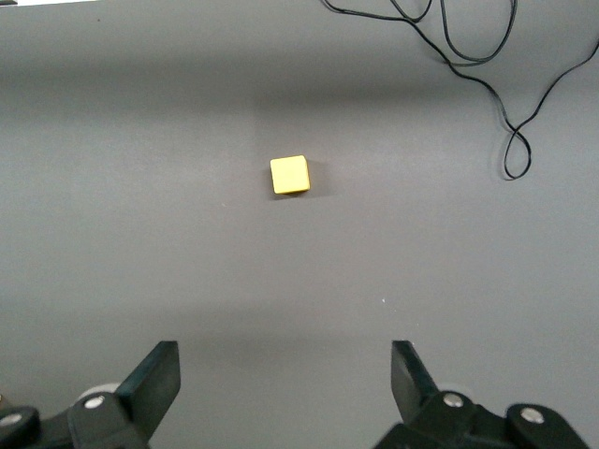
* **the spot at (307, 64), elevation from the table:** 0.00 metres
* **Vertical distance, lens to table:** 0.58 metres
